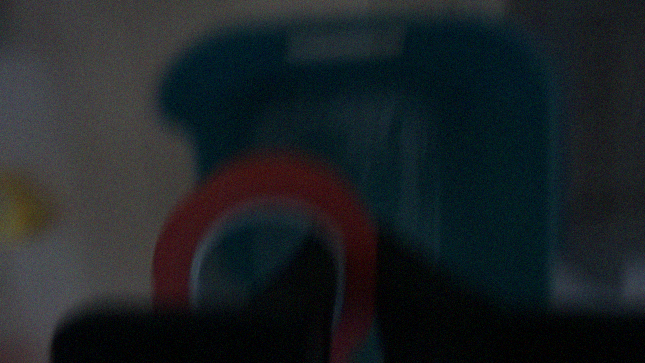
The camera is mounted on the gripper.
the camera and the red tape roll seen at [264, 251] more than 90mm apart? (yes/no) yes
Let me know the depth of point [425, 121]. approx. 189mm
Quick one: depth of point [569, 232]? approx. 202mm
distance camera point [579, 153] approx. 196mm
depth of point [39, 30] approx. 182mm
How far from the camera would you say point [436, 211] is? approx. 194mm
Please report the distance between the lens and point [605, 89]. approx. 191mm
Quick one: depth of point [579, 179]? approx. 198mm
